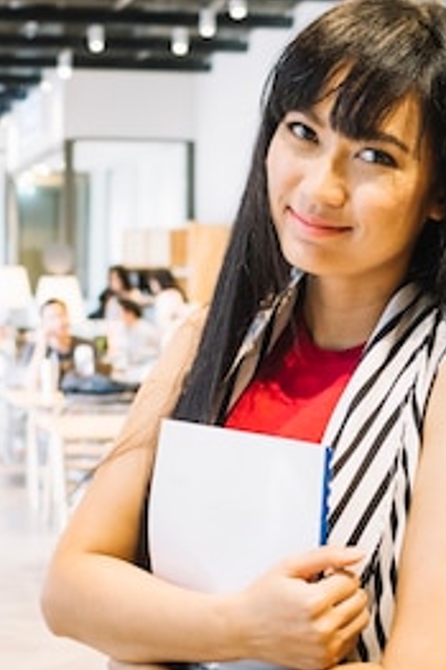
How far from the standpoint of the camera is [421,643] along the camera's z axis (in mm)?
1364

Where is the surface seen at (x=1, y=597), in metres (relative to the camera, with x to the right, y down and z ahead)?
(-1.08, 1.28, 8.71)

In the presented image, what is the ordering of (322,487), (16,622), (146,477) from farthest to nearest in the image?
(16,622) > (146,477) > (322,487)

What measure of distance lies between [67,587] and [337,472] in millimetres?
277

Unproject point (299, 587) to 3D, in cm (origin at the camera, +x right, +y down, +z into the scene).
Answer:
(6, 19, 136)

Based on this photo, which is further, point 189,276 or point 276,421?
point 189,276

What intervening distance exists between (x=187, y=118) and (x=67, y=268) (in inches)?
233

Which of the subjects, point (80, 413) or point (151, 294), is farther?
point (151, 294)

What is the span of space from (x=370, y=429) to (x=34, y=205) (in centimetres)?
2701

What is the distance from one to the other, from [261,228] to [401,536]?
0.37m

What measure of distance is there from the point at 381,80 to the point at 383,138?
47mm

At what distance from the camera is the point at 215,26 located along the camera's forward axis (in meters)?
18.9

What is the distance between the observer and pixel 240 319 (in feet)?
5.42

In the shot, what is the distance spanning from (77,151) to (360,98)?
73.0 feet

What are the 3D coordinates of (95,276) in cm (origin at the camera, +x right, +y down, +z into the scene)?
(-182, -84, 2587)

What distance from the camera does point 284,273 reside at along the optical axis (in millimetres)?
1658

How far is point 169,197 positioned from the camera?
22.9 metres

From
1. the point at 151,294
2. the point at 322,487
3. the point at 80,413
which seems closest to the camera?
the point at 322,487

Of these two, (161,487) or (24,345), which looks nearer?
(161,487)

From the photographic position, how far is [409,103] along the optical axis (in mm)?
1484

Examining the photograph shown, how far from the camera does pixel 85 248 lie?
2583 centimetres

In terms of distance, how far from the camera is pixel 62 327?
1325 centimetres

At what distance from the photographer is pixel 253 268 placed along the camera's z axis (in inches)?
65.5
